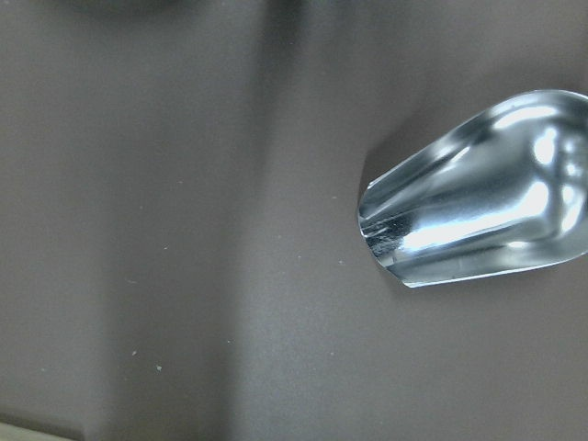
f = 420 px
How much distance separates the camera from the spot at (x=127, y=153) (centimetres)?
The depth is 27.0 centimetres.
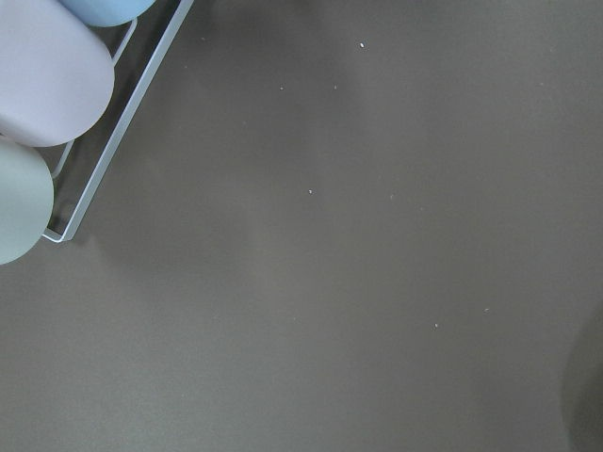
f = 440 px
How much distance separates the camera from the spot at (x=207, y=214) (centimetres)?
The depth is 33.1 centimetres.
